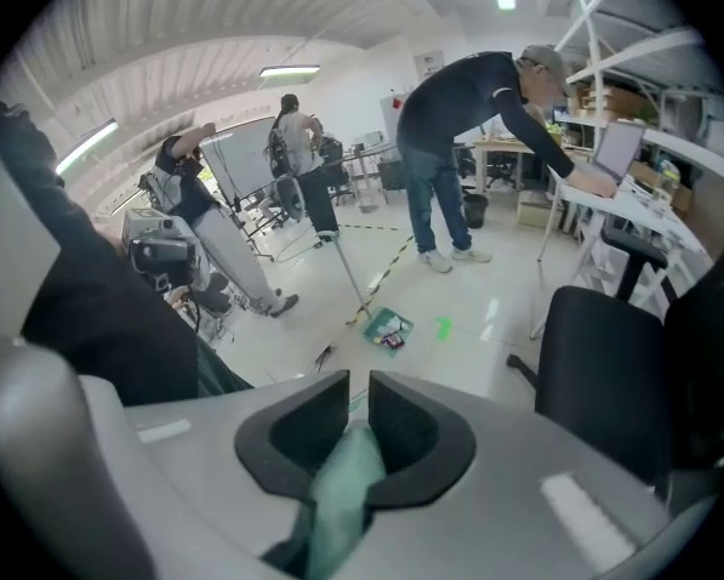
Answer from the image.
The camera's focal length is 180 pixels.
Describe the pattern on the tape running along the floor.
Black and yellow stripes
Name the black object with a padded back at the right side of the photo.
It is an office chair.
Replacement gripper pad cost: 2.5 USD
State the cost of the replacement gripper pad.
The replacement gripper pad costs 2.5 USD.
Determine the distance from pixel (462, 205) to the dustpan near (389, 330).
Around 92 centimetres.
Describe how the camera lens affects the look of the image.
The wide-angle fisheye lens makes the room look curved, with dark corners.
